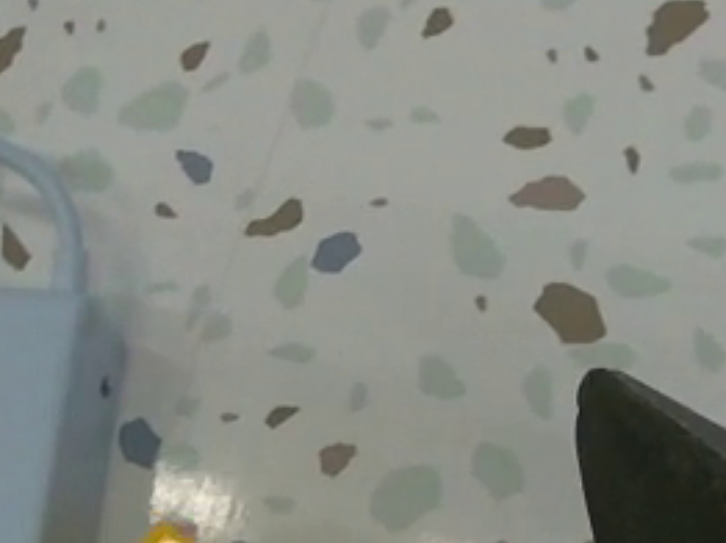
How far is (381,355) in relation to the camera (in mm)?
316

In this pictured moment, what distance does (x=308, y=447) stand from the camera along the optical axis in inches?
12.13

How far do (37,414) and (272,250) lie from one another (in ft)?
0.30

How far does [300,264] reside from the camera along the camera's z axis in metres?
0.33

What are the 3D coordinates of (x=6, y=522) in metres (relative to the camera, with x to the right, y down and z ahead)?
(-0.089, 0.063, 0.266)

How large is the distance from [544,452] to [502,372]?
0.99 inches

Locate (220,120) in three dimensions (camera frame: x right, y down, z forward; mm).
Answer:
(-47, -49, 355)

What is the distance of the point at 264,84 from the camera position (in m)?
0.36

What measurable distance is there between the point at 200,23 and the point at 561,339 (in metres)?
0.16

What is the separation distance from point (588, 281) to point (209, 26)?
0.15 m

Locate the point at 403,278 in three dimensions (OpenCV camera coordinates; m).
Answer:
(0.011, 0.002, 0.325)

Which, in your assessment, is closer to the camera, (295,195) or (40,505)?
(40,505)

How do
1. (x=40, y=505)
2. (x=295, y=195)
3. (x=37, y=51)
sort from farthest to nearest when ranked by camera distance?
1. (x=37, y=51)
2. (x=295, y=195)
3. (x=40, y=505)

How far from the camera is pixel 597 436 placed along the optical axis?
143 mm

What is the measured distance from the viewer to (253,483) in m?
0.31

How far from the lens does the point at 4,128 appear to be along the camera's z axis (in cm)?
36.5

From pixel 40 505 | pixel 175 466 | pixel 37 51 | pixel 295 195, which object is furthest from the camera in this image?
pixel 37 51

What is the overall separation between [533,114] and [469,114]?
0.02m

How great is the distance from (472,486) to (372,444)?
0.097ft

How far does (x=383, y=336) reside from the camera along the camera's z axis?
0.32m

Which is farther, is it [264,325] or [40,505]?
[264,325]

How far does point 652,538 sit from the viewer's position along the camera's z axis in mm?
121
